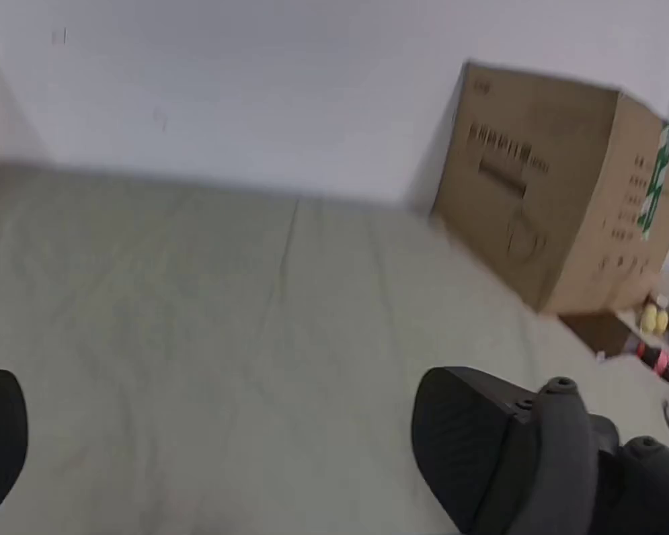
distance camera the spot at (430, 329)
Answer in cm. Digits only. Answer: 68.9
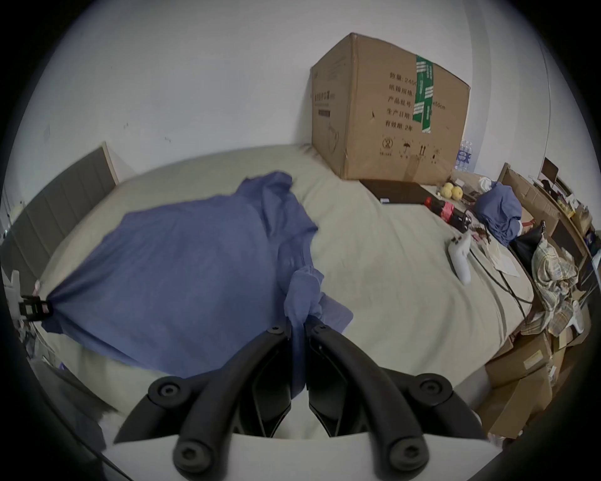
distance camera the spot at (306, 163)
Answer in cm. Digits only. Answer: 68.7
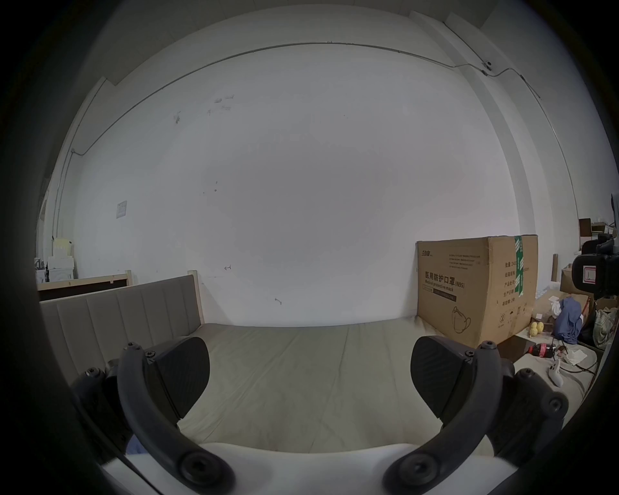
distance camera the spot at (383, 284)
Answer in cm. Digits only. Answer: 108.7
